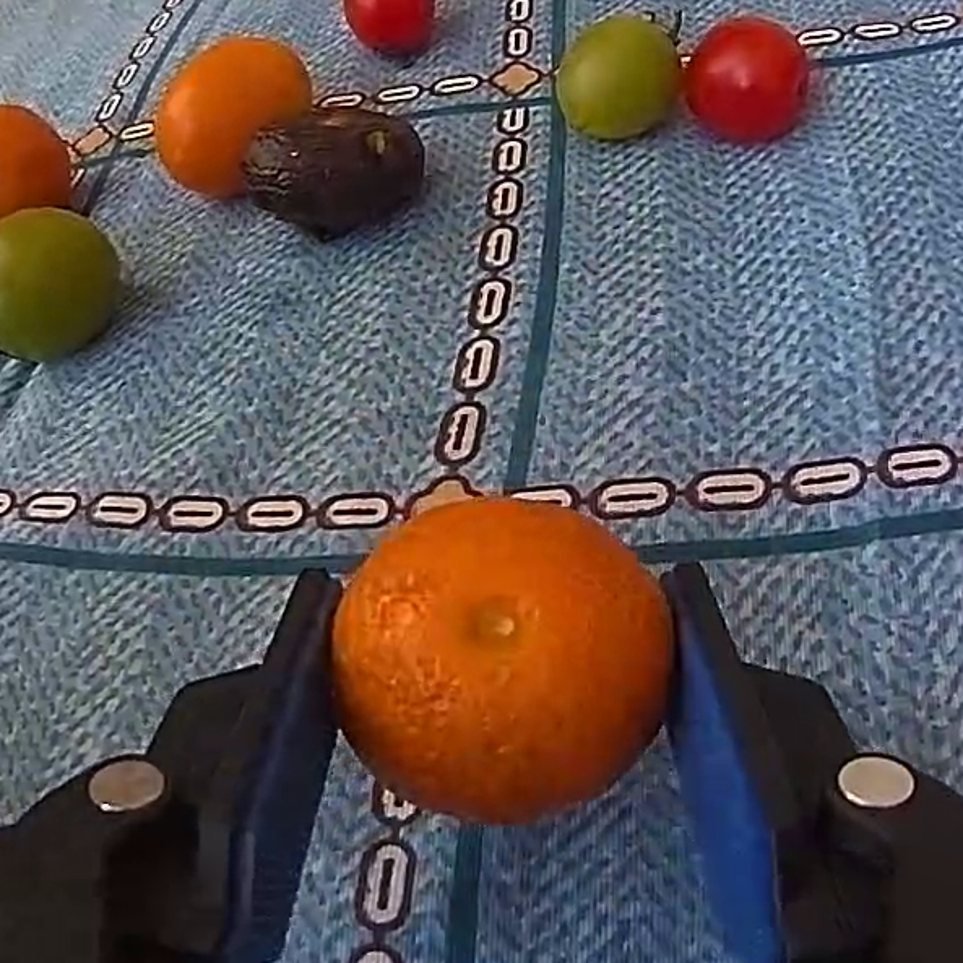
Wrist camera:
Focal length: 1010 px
Work out how far the red tomato at (749, 70) is from the camera's viewpoint.

20.6 centimeters

Work out how far the orange at (496, 642) is from the camera's viewpoint.

9.6 centimeters

Work out how far the green tomato at (622, 70) is from the camera's viewpoint.

21.4 centimeters

What width must the gripper clear to close on the green tomato at (622, 70)?

2.9 centimeters

Before I pick it up, is the red tomato at (749, 70) wider than 6.1 centimeters? Return a boolean.

false

